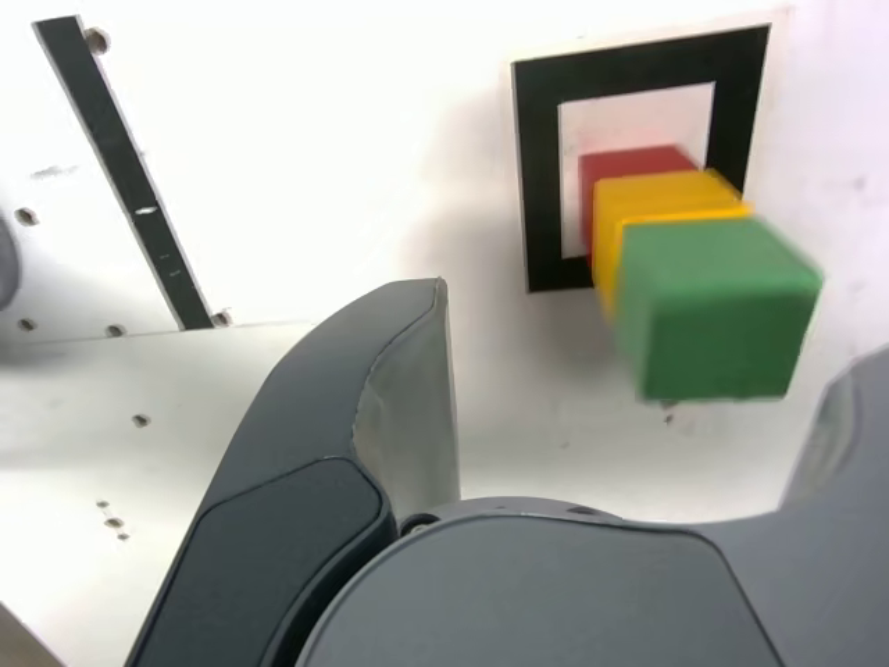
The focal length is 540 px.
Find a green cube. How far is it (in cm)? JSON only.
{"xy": [717, 295], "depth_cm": 13.1}
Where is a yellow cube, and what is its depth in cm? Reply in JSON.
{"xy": [668, 198], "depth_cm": 17.8}
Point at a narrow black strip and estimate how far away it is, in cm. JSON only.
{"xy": [60, 35], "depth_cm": 22.0}
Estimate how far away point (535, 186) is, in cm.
24.2
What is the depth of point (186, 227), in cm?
26.3
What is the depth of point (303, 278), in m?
0.275
